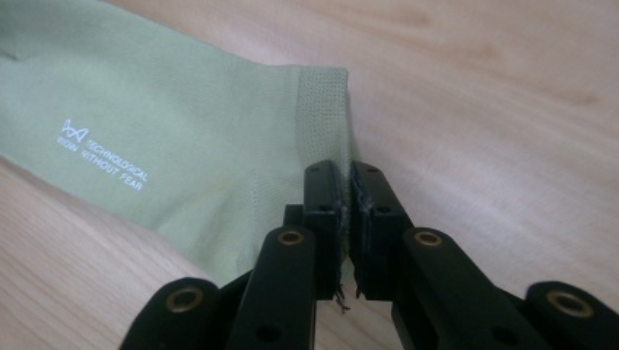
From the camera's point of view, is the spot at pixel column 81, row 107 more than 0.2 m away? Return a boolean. false
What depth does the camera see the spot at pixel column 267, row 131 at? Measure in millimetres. about 115 mm
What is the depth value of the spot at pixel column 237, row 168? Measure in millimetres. about 115 mm
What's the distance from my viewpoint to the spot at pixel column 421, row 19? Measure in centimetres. about 16.1 cm
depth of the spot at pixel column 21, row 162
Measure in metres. about 0.131 m
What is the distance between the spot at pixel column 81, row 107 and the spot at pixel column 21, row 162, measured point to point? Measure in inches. about 1.4 in
